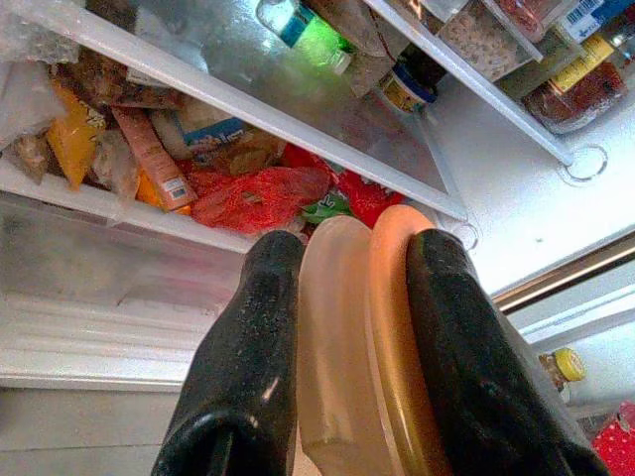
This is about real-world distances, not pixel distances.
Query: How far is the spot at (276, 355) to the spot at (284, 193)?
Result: 514 mm
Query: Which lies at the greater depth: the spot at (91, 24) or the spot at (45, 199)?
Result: the spot at (45, 199)
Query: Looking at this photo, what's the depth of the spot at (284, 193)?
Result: 568 mm
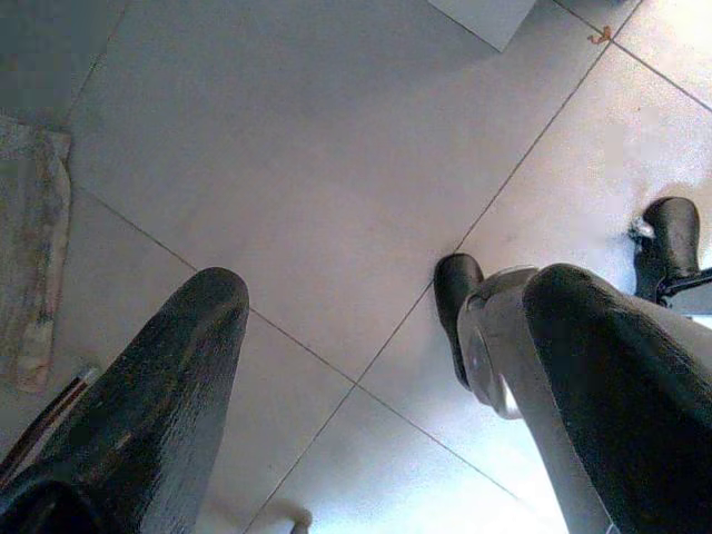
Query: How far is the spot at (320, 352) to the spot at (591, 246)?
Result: 388 mm
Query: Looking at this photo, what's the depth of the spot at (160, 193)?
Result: 642 mm
